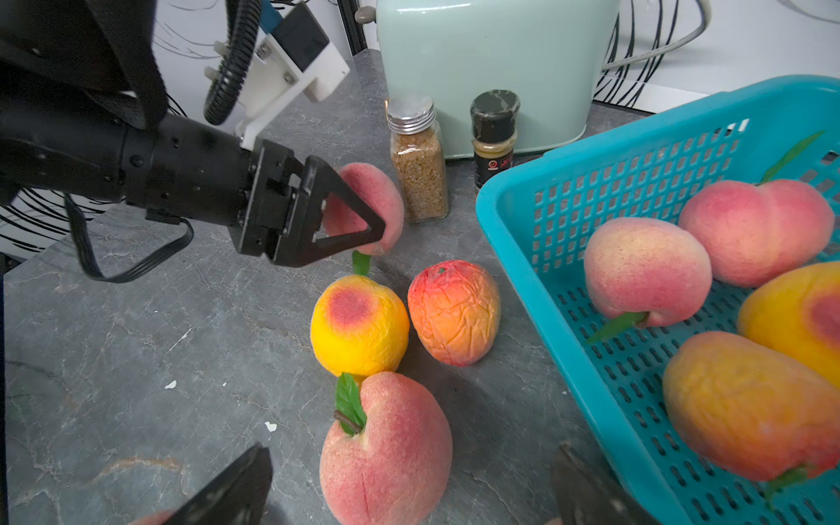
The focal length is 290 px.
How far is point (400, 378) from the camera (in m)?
0.19
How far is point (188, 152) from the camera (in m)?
0.16
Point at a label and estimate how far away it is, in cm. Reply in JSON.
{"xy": [488, 166], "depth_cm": 28.1}
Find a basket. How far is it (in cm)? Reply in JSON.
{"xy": [631, 172], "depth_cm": 21.5}
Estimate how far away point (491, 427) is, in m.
0.21
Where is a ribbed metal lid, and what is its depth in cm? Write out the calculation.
Pixel: (409, 112)
Edge pixels: (386, 119), (434, 110)
Span in pixels = √((434 − 386)² + (119 − 110)²) = 49 px
True span ≈ 4.1 cm
Depth = focal length × true span / span in pixels = 290 × 4.1 / 49 = 24.3 cm
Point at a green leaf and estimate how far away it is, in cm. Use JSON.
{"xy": [628, 320], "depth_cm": 19.5}
